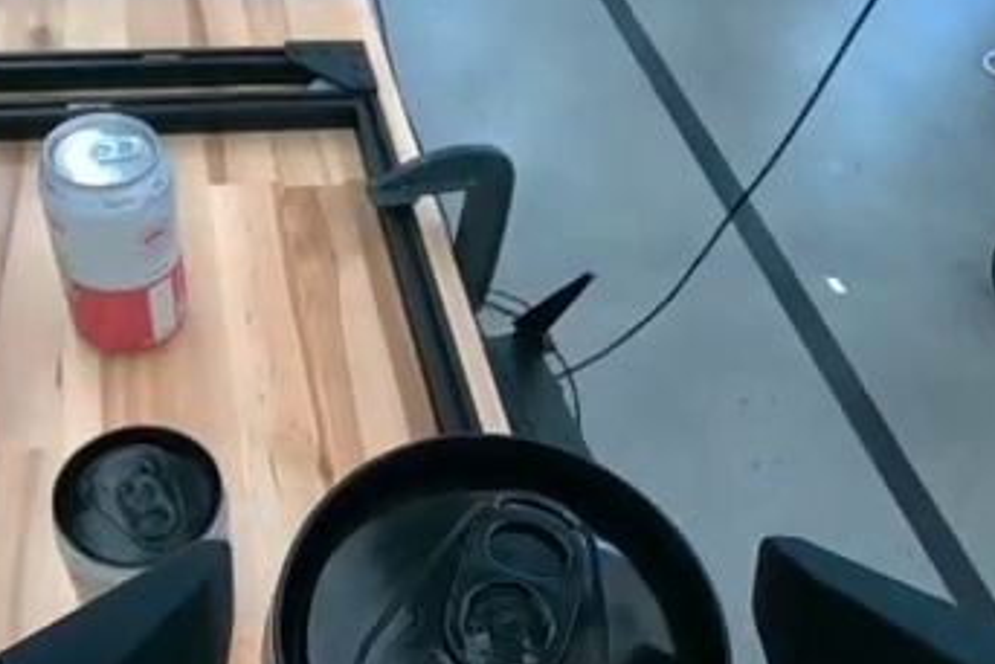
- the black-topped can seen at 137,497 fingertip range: 23 cm
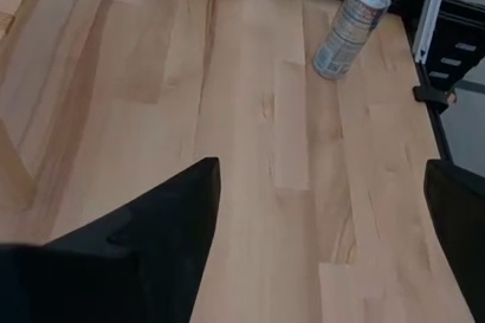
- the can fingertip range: 38 cm
